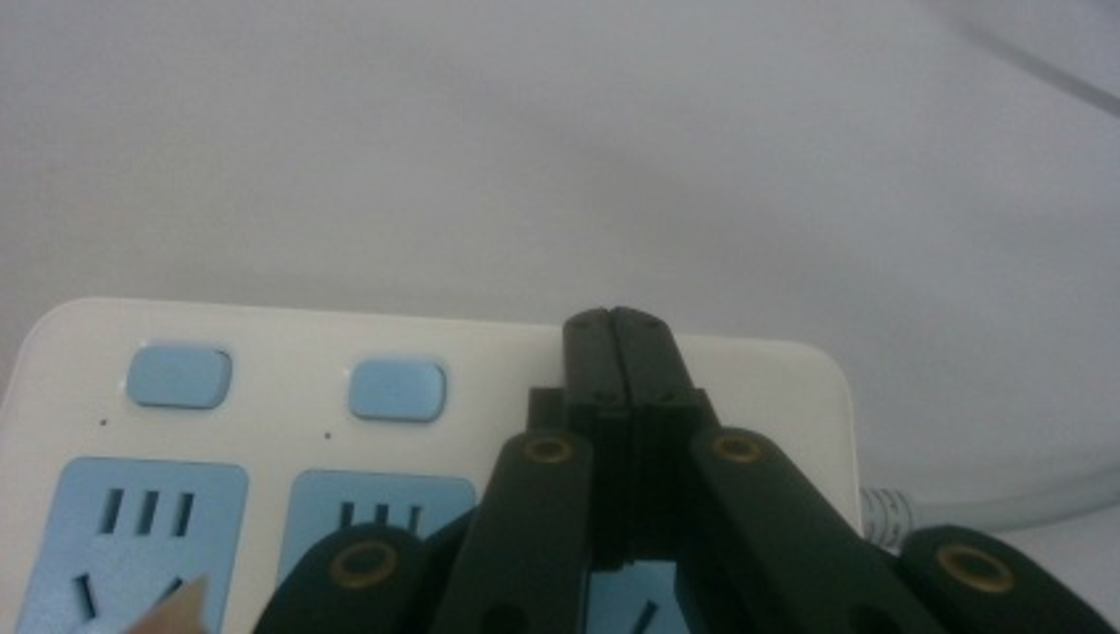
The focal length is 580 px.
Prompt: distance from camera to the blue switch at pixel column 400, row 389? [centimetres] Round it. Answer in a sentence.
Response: The z-distance from the camera to the blue switch at pixel column 400, row 389 is 11 cm.

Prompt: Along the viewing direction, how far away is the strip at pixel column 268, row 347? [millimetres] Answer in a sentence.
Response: Seen from the camera, the strip at pixel column 268, row 347 lies at a depth of 113 mm.

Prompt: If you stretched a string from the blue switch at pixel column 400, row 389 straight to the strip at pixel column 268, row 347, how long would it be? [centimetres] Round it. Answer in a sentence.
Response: Between the blue switch at pixel column 400, row 389 and the strip at pixel column 268, row 347, the distance is 3 cm.

